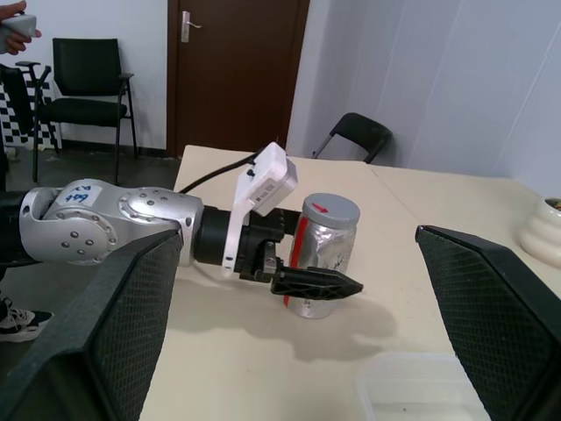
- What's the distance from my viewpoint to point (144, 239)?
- 8.8 cm
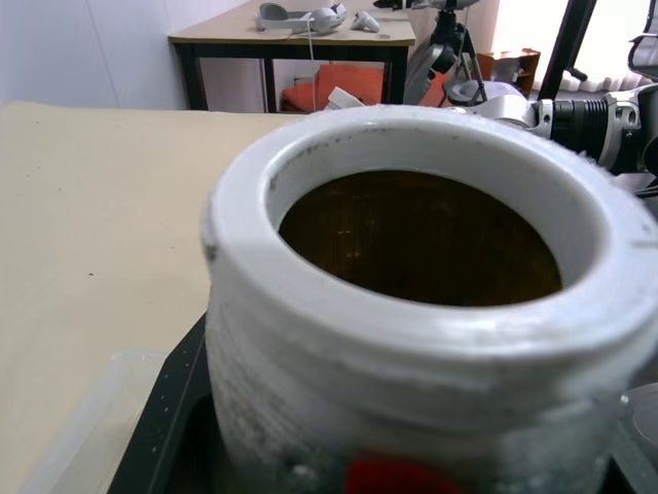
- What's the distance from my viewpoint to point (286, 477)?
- 6.0 cm
